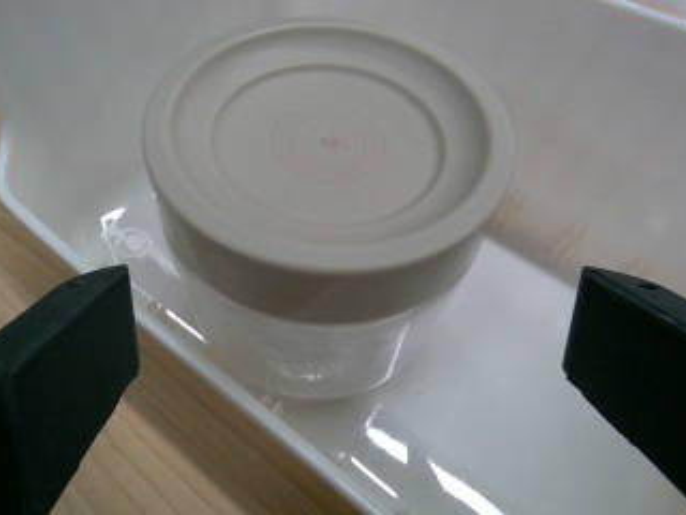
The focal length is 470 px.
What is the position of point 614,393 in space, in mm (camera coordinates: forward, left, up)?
(84, -47, -24)

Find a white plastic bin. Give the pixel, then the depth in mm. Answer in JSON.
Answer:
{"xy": [605, 97], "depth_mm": 153}

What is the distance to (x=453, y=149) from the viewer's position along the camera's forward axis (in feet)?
0.337

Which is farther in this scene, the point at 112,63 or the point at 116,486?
the point at 112,63

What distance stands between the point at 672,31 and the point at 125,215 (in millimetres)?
193

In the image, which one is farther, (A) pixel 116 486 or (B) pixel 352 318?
(A) pixel 116 486

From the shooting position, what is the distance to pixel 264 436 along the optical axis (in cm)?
14.8

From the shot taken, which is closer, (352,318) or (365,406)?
(352,318)

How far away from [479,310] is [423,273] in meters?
0.101

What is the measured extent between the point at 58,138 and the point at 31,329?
11.5 centimetres

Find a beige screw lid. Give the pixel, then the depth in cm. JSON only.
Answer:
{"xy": [326, 151], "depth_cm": 10.3}

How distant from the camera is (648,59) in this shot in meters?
0.141

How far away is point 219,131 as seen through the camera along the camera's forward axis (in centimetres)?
10.2

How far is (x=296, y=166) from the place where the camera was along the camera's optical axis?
10.0 cm

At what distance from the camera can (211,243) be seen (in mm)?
81

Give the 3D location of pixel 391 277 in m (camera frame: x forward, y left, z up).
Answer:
(0.082, -0.008, -0.004)

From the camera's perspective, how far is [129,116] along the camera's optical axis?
0.176 m

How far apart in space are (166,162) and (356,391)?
3.94 inches

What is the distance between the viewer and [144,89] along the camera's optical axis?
0.176 meters
